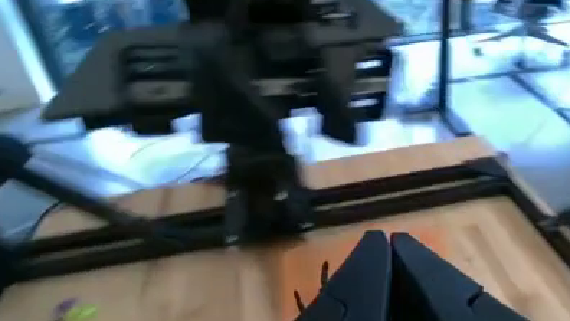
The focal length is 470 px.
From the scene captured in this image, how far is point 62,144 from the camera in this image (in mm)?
2791

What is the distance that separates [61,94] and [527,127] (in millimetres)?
2301

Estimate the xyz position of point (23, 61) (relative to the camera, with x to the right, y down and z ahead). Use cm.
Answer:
(-170.9, -65.6, 334.8)

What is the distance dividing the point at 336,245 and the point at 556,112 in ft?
8.108

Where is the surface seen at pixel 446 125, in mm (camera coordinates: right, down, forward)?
(927, -198, 2574)

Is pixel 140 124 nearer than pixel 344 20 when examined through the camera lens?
Yes

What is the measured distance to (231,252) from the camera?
2.193 ft

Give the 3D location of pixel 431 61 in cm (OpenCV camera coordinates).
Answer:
(106.2, -72.1, 328.6)

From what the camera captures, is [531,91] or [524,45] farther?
[524,45]

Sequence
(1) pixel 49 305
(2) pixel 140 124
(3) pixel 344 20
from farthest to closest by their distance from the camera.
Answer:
(3) pixel 344 20 > (1) pixel 49 305 > (2) pixel 140 124

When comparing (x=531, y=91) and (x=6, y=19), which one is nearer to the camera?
(x=531, y=91)

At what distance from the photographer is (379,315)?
6.5 cm

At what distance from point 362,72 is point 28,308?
1.816ft

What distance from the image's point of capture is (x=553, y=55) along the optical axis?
3207 millimetres

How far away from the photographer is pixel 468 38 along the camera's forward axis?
3.480 metres

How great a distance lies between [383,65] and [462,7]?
3503 millimetres

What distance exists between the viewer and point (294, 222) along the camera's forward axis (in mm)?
665

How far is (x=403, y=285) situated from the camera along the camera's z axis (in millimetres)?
81

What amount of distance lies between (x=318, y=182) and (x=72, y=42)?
129.46 inches

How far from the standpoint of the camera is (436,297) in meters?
0.069

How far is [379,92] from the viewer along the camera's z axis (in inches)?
13.14

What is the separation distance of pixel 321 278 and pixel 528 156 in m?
2.035

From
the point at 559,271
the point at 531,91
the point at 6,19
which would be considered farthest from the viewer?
the point at 6,19
